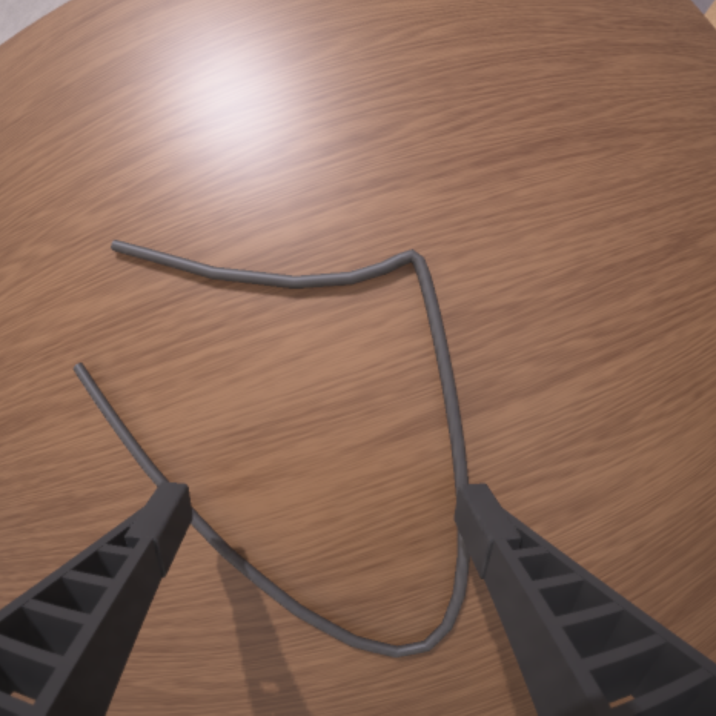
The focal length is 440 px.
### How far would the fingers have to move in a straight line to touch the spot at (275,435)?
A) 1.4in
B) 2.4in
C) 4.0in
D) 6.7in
A) 1.4in

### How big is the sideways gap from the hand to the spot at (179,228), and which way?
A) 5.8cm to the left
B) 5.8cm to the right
A) 5.8cm to the left

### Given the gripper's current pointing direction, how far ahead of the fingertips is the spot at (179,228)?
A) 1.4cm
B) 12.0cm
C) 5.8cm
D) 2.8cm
C) 5.8cm

